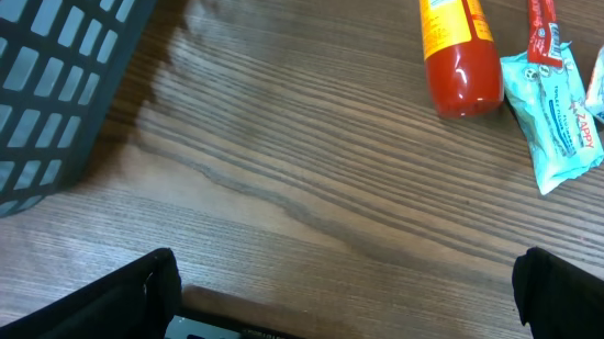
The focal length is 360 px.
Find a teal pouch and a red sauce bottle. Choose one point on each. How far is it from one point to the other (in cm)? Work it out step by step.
Teal pouch: at (545, 92), depth ≈ 31.2 cm
Red sauce bottle: at (462, 60), depth ≈ 28.4 cm
Difference in the image plane ≈ 8.5 cm
Depth difference = 31.2 - 28.4 = 2.8 cm
Straight-line distance = √(difference in the image plane² + depth difference²) = √(8.5² + 2.8²) = 8.9 cm
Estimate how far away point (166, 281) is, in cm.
9.0
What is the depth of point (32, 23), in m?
0.202
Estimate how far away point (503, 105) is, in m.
0.340
